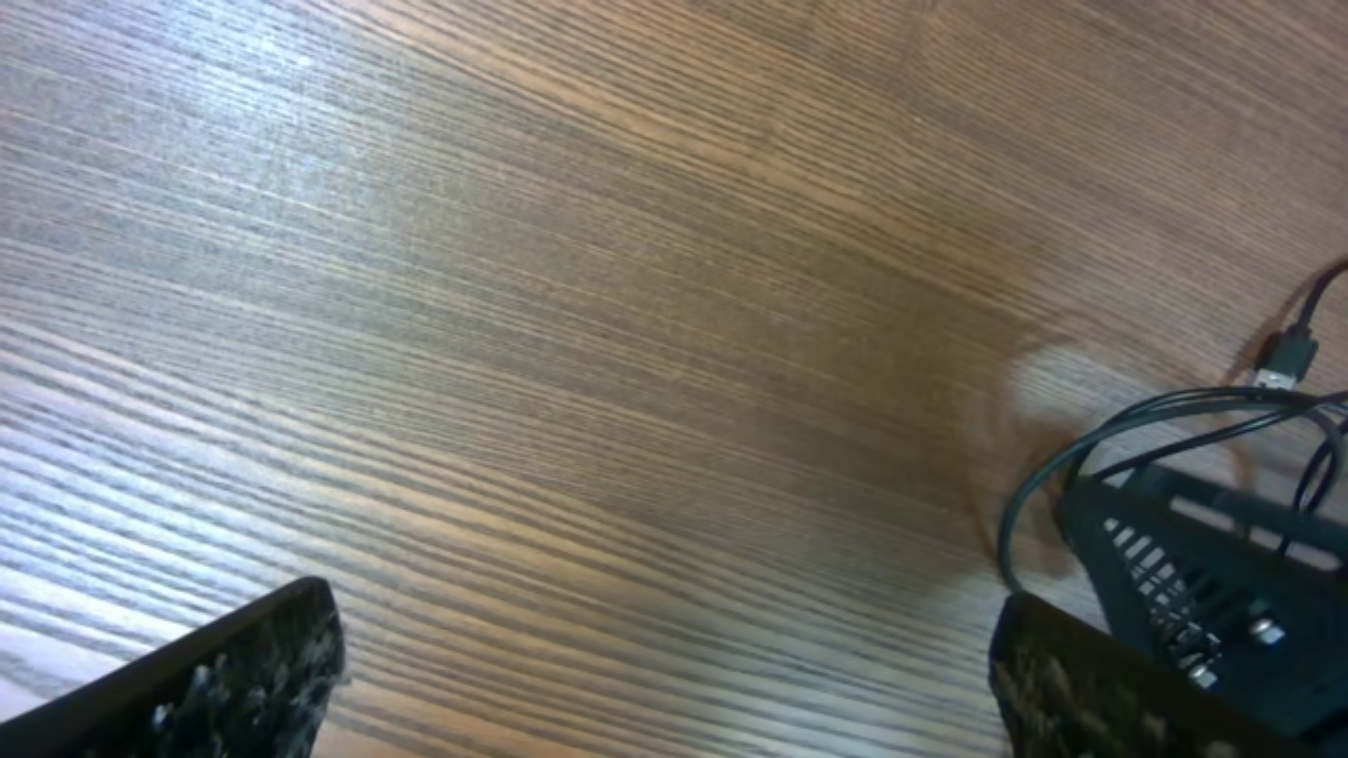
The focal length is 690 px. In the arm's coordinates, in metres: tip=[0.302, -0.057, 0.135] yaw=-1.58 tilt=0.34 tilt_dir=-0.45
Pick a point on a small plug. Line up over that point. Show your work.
Small plug: at (1290, 348)
Going straight down, the gripper lands at: (608, 415)
Offset right in the image ≈ 0.280 m
Offset up in the image ≈ 0.022 m
Image right, in the arm's axes = (cos(yaw), sin(yaw)) = (cos(-1.58), sin(-1.58)) = (-0.009, -1.000)
Image up, in the arm's axes = (-sin(yaw), cos(yaw)) = (1.000, -0.009)
Move = offset right × image right + offset up × image up = 0.280 × (-0.009, -1.000) + 0.022 × (1.000, -0.009) = (0.019, -0.280) m
Target = tip + move = (0.302, -0.057) + (0.019, -0.280) = (0.321, -0.337) m
Distance to move = √(0.019² + (-0.280)²) = 0.281 m
Lined up to begin with (within 0.02 m)? 0.281 ≥ 0.02, so no
